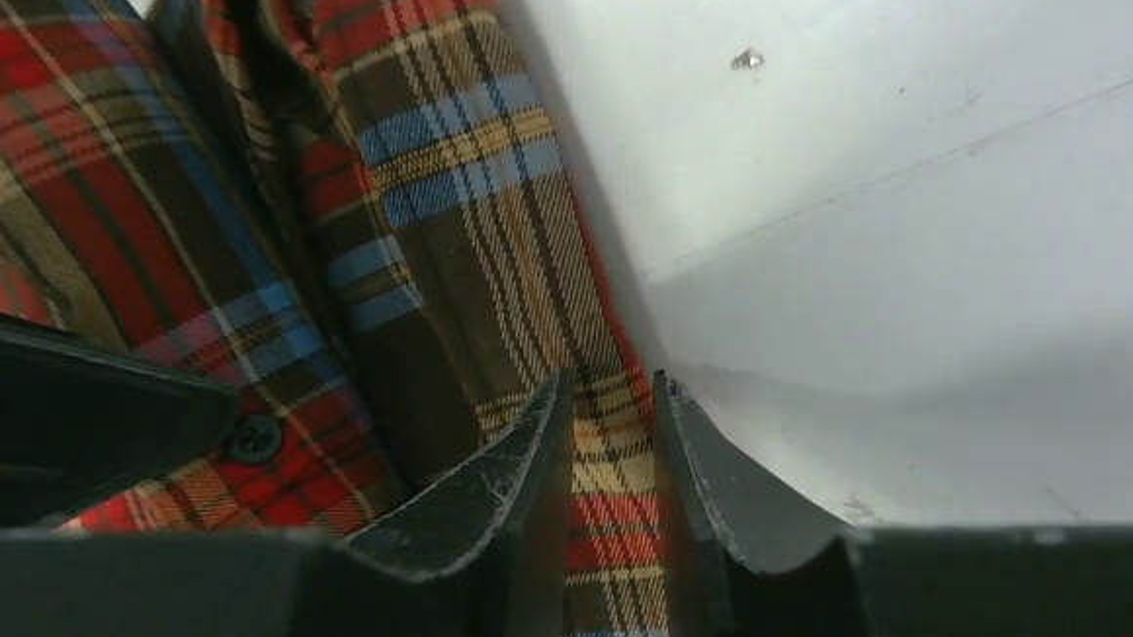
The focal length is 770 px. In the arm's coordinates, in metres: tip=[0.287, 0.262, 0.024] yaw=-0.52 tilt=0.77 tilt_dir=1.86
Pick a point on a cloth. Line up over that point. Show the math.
Cloth: pixel (333, 225)
Spot straight below the gripper: (618, 392)
Gap right in the picture ~ -0.081 m
Gap up in the picture ~ 0.023 m
Picture right, in the arm's axes = (cos(yaw), sin(yaw)) = (cos(-0.52), sin(-0.52)) = (0.868, -0.497)
Picture up, in the arm's axes = (-sin(yaw), cos(yaw)) = (0.497, 0.868)
Move = gap right * picture right + gap up * picture up = -0.081 * (0.868, -0.497) + 0.023 * (0.497, 0.868) = (-0.059, 0.060) m
Target = tip + move = (0.287, 0.262) + (-0.059, 0.060) = (0.228, 0.322) m
Distance to move = sqrt((-0.059)**2 + 0.060**2) = 0.084 m
Lined up to begin with (within 0.02 m)? 0.084 >= 0.02, so no
